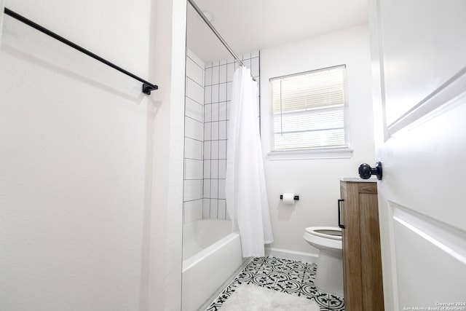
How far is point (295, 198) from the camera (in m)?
2.211
